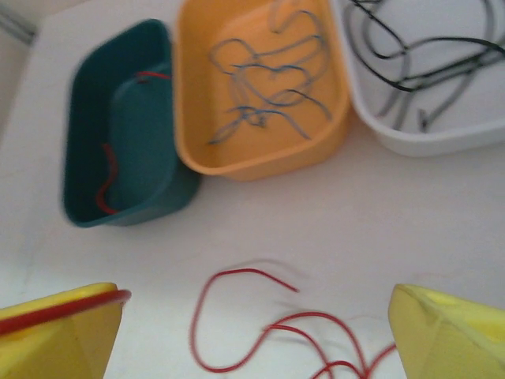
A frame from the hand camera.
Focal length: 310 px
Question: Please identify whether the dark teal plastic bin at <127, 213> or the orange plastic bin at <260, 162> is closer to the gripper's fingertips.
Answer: orange plastic bin

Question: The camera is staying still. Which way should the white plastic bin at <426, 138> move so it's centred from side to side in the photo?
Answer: left

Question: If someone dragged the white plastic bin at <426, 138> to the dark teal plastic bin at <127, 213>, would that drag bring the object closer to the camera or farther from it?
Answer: farther

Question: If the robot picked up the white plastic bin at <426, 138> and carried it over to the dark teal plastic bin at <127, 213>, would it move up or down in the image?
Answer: down

